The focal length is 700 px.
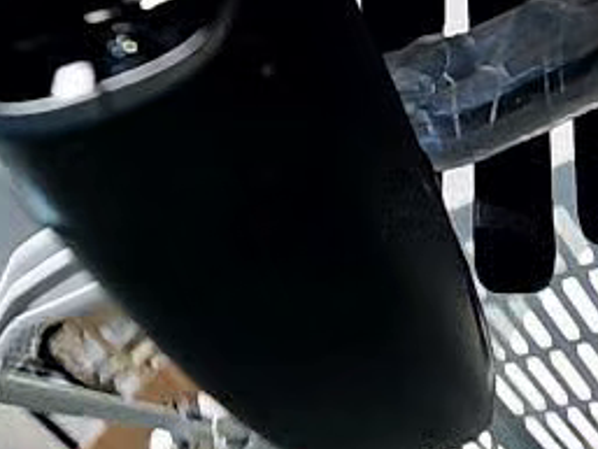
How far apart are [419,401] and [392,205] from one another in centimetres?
2.7

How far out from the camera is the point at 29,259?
0.166 metres

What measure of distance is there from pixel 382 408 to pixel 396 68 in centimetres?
4.2

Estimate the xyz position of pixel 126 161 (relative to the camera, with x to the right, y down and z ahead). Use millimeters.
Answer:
(-12, -5, 56)

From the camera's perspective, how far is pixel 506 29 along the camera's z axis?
8.0 cm

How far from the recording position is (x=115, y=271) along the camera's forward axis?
6.1cm

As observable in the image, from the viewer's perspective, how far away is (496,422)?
35.4 cm

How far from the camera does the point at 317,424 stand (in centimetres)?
7.9

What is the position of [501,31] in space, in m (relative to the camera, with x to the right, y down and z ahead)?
(0.024, -0.024, 0.081)

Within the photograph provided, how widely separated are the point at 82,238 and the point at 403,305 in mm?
29

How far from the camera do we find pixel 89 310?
0.172 m

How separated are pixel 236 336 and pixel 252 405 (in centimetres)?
1.2

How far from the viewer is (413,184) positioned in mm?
65

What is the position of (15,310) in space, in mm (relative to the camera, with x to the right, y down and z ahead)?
(-60, 18, 173)

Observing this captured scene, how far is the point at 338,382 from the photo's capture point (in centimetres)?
7.4

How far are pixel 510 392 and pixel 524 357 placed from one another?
0.94 inches

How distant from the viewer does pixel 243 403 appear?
0.075 metres

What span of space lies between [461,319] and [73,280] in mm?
106
